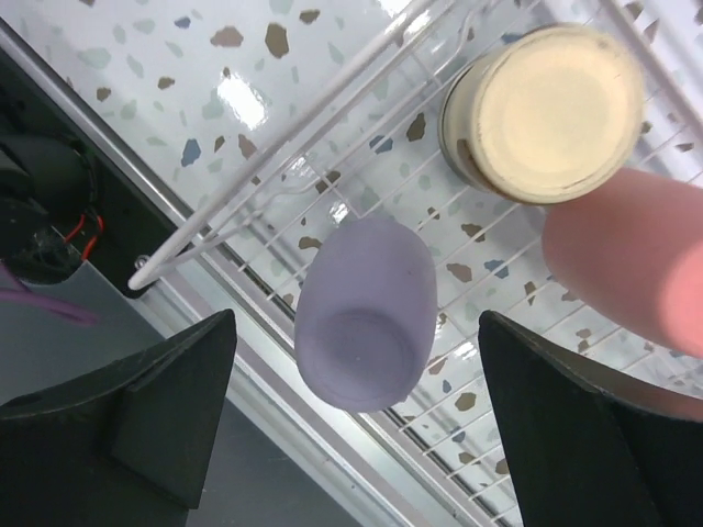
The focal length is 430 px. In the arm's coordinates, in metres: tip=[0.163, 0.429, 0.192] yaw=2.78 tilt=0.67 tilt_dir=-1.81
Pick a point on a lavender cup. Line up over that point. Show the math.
Lavender cup: at (367, 302)
Where the gripper would land: (361, 306)
Gap right in the image ≈ 0.002 m
Gap up in the image ≈ 0.002 m
Image right, in the arm's axes = (cos(yaw), sin(yaw)) = (cos(2.78), sin(2.78)) = (-0.935, 0.354)
Image up, in the arm's axes = (-sin(yaw), cos(yaw)) = (-0.354, -0.935)
Move = gap right × image right + gap up × image up = 0.002 × (-0.935, 0.354) + 0.002 × (-0.354, -0.935) = (-0.003, -0.001) m
New position = tip + move = (0.163, 0.429) + (-0.003, -0.001) = (0.160, 0.428) m
Distance to move = √((-0.003)² + (-0.001)²) = 0.003 m
Already lined up (within 0.02 m)? 0.003 < 0.02, so yes
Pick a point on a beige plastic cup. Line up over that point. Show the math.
Beige plastic cup: at (540, 120)
Where the gripper would land: (361, 306)
Gap right in the image ≈ 0.067 m
Gap up in the image ≈ 0.070 m
Image right, in the arm's axes = (cos(yaw), sin(yaw)) = (cos(2.78), sin(2.78)) = (-0.935, 0.354)
Image up, in the arm's axes = (-sin(yaw), cos(yaw)) = (-0.354, -0.935)
Move = gap right × image right + gap up × image up = 0.067 × (-0.935, 0.354) + 0.070 × (-0.354, -0.935) = (-0.087, -0.042) m
New position = tip + move = (0.163, 0.429) + (-0.087, -0.042) = (0.076, 0.387) m
Distance to move = √((-0.087)² + (-0.042)²) = 0.097 m
Already lined up (within 0.02 m)? 0.097 ≥ 0.02, so no
